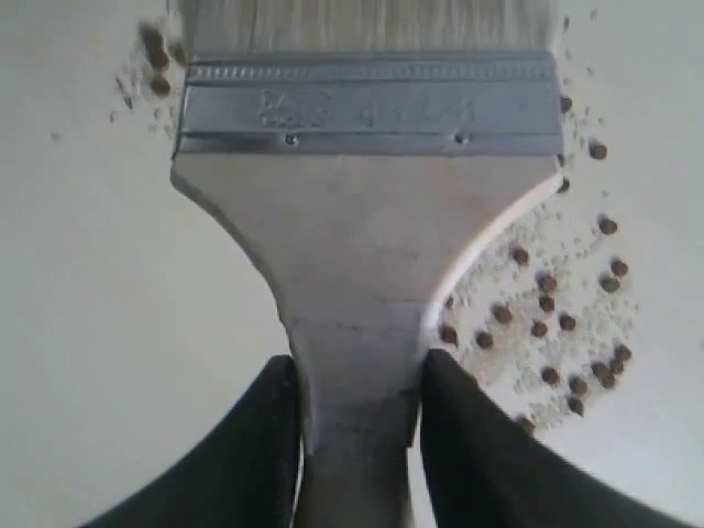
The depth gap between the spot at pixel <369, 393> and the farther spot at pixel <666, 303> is 19.3 cm.
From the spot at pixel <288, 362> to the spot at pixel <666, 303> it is 25.9 cm.
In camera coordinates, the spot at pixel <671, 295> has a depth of 28.9 cm.
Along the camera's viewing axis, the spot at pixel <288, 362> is 10.1 cm out.
